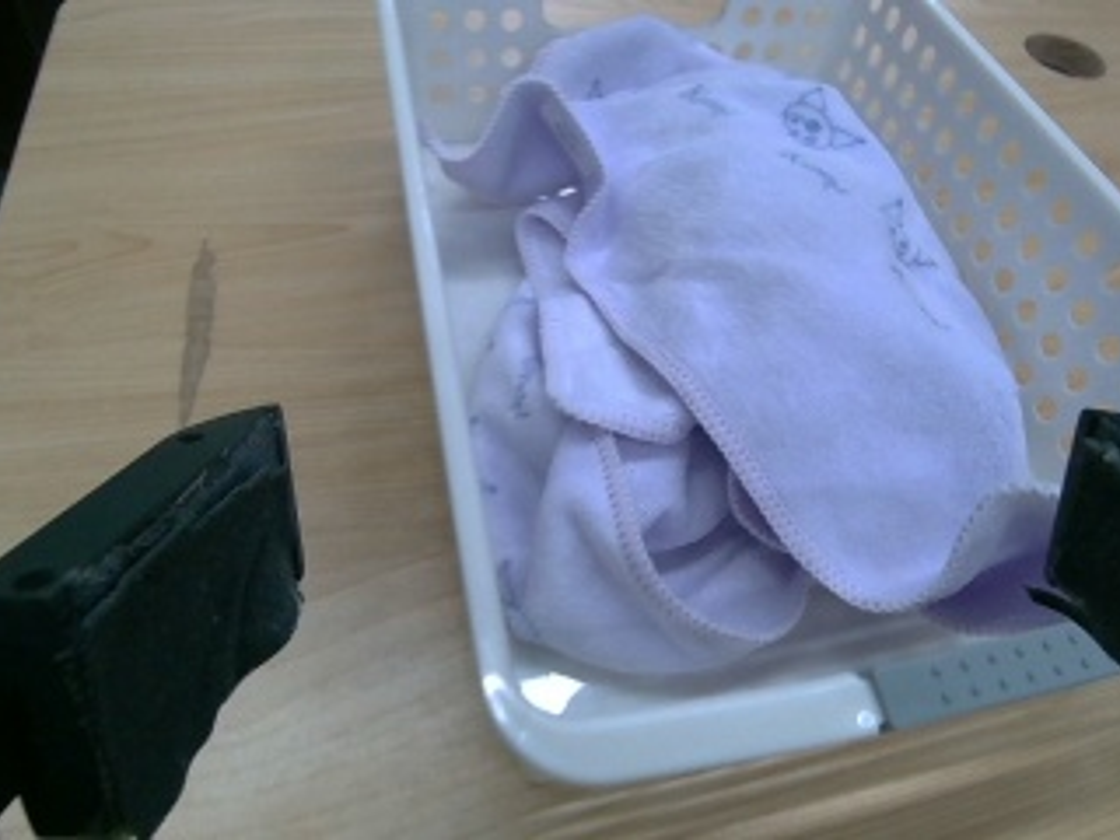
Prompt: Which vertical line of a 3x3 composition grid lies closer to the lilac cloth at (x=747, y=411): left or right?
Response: right

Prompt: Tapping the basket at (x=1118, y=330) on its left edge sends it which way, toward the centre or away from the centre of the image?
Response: away from the centre

